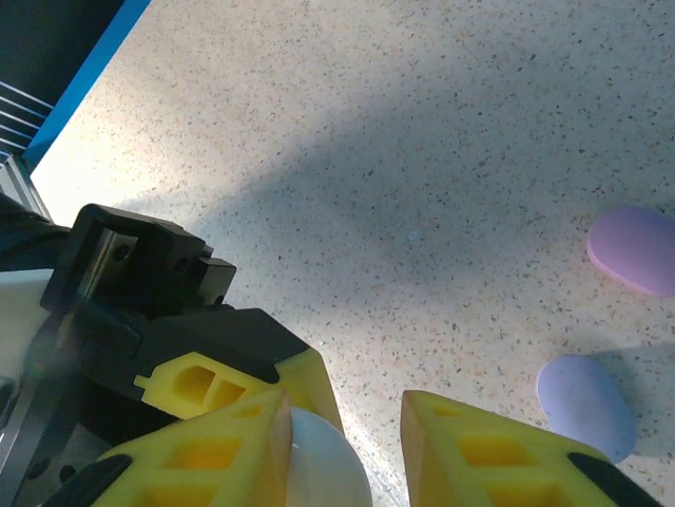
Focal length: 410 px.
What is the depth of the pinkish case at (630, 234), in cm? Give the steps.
Physical size ≈ 4.6 cm
Edge pixels: (630, 206), (630, 286)
Size in pixels = 286 - 206 = 80 px
Distance = focal length × physical size / size in pixels = 410 × 4.6 / 80 = 23.6 cm
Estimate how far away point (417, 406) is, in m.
0.08
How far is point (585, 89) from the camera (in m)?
0.28
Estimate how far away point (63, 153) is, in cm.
52.4
